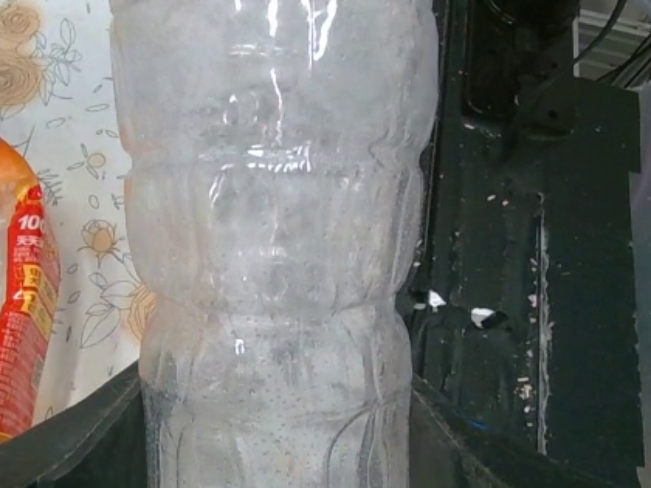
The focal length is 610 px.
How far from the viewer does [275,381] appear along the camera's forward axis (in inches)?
3.98

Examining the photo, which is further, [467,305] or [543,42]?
[543,42]

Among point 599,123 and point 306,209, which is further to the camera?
point 599,123

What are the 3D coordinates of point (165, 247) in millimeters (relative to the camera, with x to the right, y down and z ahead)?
(-28, 1, 107)

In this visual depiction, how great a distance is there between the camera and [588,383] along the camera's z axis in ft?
1.057

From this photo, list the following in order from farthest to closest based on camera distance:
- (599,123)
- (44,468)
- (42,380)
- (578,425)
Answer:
(599,123) → (578,425) → (42,380) → (44,468)

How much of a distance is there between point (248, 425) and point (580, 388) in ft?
0.875

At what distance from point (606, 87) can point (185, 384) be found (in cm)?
39.6

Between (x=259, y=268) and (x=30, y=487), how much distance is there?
49 millimetres

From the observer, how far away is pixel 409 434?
11.7 cm

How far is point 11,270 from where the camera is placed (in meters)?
0.239

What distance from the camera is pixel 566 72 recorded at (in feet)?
1.351

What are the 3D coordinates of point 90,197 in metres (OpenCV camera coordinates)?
(-0.125, -0.025, 0.318)

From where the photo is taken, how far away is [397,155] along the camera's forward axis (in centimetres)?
11.5

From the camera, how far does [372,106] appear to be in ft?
0.363

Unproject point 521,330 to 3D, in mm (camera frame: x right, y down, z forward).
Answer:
(105, 47, 332)

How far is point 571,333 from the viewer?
0.333m

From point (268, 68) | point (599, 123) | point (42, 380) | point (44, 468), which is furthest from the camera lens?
point (599, 123)

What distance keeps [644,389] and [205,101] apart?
0.310 metres

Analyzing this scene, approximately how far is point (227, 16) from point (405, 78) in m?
0.034

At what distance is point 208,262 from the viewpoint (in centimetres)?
10.2
